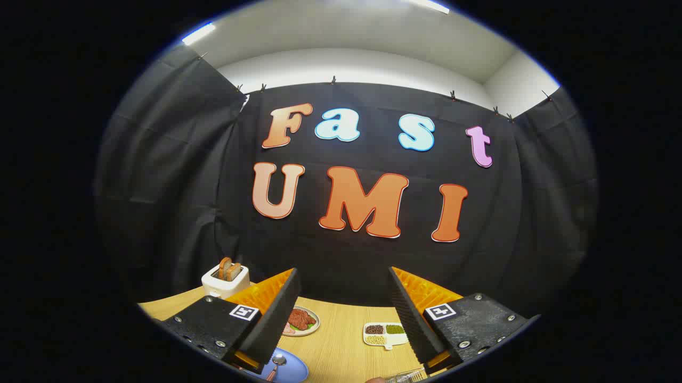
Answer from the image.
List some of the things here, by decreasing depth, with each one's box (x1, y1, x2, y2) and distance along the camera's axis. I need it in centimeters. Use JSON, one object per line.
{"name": "orange letter", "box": [262, 103, 313, 148], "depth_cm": 86.3}
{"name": "orange letter", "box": [253, 162, 305, 219], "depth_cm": 86.1}
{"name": "blue letter", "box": [315, 109, 360, 141], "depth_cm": 80.8}
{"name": "orange letter", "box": [319, 166, 409, 238], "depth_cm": 75.6}
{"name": "blue letter", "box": [398, 114, 435, 152], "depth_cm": 75.2}
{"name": "orange letter", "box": [431, 184, 468, 242], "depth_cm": 70.7}
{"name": "purple letter", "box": [466, 126, 492, 168], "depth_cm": 70.1}
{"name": "plate of meat", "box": [283, 306, 320, 337], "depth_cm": 43.2}
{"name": "bread slice", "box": [224, 263, 241, 281], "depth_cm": 41.8}

